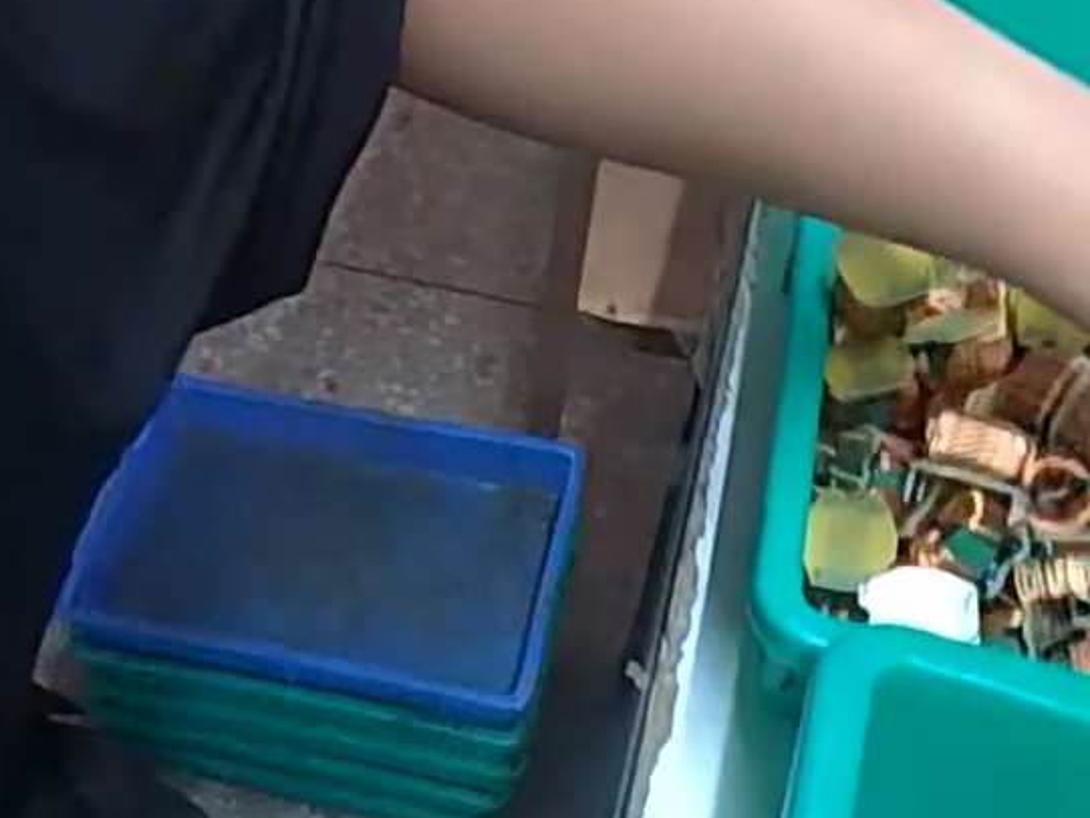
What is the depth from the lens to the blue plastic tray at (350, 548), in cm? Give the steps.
Edges: (100, 498), (557, 591)
True size parallel to the image plane ≈ 37.7 cm
Apparent size = √((557 - 100)² + (591 - 498)²) = 466 px
Focal length ≈ 1220 px
Distance = focal length × true size / apparent size = 1220 × 37.7 / 466 = 98.7 cm
